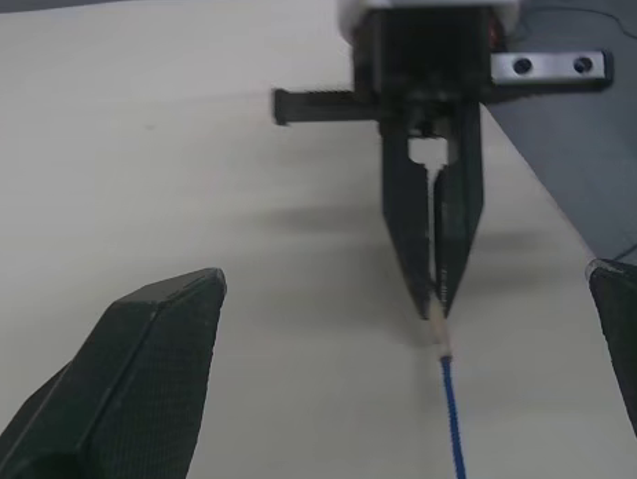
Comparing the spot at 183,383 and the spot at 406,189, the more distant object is the spot at 406,189.
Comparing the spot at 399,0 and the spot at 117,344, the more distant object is the spot at 399,0.
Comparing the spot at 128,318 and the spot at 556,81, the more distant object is the spot at 556,81.
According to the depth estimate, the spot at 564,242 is 8.9 inches from the camera.
